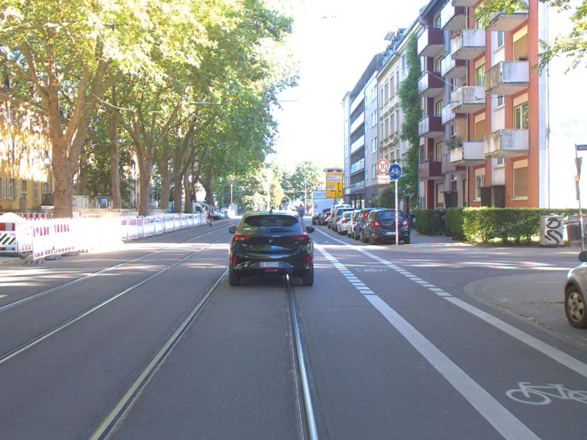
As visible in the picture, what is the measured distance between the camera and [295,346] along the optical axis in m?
8.46

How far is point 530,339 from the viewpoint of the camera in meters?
9.29

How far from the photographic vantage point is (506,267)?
1948 cm

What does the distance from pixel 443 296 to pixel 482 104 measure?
26960 millimetres

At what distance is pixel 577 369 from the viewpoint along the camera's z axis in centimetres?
753

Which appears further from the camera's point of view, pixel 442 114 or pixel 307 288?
pixel 442 114

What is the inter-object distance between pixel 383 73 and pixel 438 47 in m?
24.3

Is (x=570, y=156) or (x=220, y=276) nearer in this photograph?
(x=220, y=276)

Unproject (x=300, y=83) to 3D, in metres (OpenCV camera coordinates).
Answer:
(0.69, -12.54, 72.68)

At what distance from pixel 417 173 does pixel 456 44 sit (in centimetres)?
1864

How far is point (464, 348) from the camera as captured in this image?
8.51m

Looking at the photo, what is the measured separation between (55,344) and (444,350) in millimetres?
4371

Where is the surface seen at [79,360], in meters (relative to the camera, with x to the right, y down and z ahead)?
(-2.17, 1.36, 7.71)

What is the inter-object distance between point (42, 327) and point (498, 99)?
31.6 m

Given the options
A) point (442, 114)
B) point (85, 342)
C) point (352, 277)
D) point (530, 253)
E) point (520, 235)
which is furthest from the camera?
point (442, 114)

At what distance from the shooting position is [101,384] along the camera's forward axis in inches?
263

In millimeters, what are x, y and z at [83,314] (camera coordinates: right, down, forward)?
(-3063, 1315, 11089)

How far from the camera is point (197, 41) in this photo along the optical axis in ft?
92.2

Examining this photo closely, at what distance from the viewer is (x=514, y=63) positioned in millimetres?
31850

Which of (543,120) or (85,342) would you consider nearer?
(85,342)

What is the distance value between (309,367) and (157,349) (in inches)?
74.8

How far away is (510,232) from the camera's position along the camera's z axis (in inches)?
1105

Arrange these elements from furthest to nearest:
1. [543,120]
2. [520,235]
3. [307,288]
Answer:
[543,120], [520,235], [307,288]
